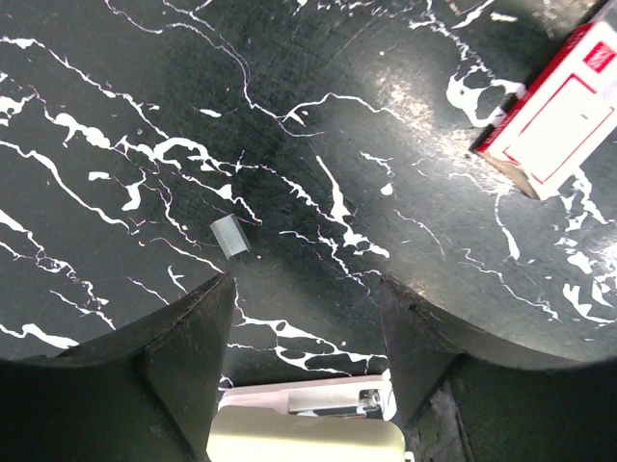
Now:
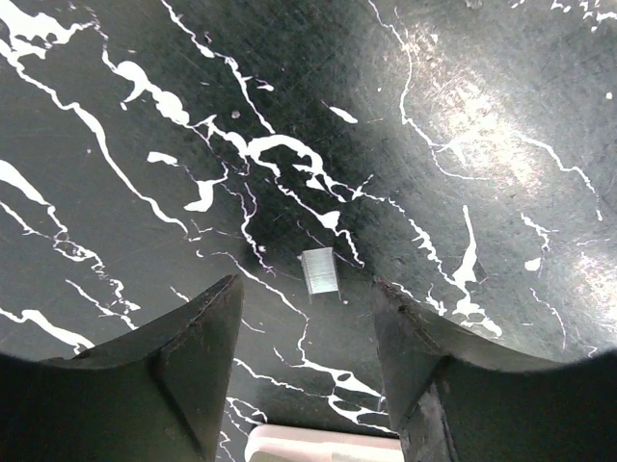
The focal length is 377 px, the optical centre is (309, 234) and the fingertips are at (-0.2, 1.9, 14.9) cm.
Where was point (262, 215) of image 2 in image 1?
[177, 200]
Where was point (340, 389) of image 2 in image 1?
[282, 338]
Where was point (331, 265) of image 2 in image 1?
[238, 228]
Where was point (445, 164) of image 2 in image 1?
[291, 128]
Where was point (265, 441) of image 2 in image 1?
[231, 398]
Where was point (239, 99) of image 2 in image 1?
[139, 120]
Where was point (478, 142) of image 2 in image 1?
[307, 107]
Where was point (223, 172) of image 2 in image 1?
[142, 175]
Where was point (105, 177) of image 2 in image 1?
[63, 200]
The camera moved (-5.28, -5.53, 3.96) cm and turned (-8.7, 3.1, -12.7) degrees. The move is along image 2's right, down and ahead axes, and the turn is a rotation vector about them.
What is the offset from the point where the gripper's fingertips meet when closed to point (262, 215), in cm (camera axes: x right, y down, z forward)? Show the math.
Same point in image 1: (177, 200)
Lens distortion: small
Without the rotation = (177, 200) rotated by (8.7, -3.1, 12.7) degrees = (167, 108)
Shift in y = 108 − 215 = -107 px
Pixels from centre = 108 − 234 = -126 px
Depth = (focal length × move down − pixels from centre × move ahead) / shift = (377 × (-5.53) − (-126) × 3.96) / (-107) = (-2084.81 − (-498.96)) / (-107) = -1585.85 / (-107) = 14.8 cm
Right of the camera = (x − centre x) × depth / focal length = (262 − 309) × 14.8 / 377 = -1.8 cm
Down from the camera = (y − centre y) × depth / focal length = (215 − 234) × 14.8 / 377 = -0.7 cm
Offset = (right, down, depth) − fingertips = (-1.8, -0.7, 14.8) − (-0.2, 1.9, 14.9) = (-1.6, -2.6, -0.1) cm
Between the fingers? no
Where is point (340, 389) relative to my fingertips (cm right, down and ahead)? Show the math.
Same point in image 1: (282, 338)
Lens distortion: small
Without the rotation = (282, 338) rotated by (8.7, -3.1, 12.7) degrees = (247, 269)
Shift in y = 269 − 389 = -120 px
Pixels from centre = 269 − 234 = 35 px
Depth = (focal length × move down − pixels from centre × move ahead) / shift = (377 × (-5.53) − 35 × 3.96) / (-120) = (-2084.81 − 138.6) / (-120) = -2223.41 / (-120) = 18.5 cm
Right of the camera = (x − centre x) × depth / focal length = (340 − 309) × 18.5 / 377 = 1.5 cm
Down from the camera = (y − centre y) × depth / focal length = (389 − 234) × 18.5 / 377 = 7.6 cm
Offset = (right, down, depth) − fingertips = (1.5, 7.6, 18.5) − (-0.2, 1.9, 14.9) = (1.7, 5.7, 3.6) cm
Between the fingers? no
